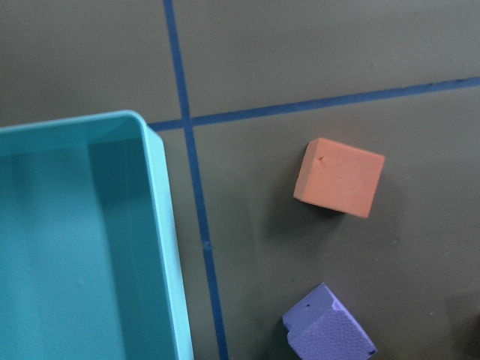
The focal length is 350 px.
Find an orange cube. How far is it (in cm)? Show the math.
Location: (339, 177)
Edge pixels: (329, 208), (348, 145)
Apparent size = √((348 - 329)² + (208 - 145)²) = 66 px
Actual size ≈ 6.1 cm
Distance from the camera = focal length × actual size / apparent size = 350 × 6.1 / 66 = 32.3 cm
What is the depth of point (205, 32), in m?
0.373
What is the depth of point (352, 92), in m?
0.376
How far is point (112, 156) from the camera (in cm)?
37.6
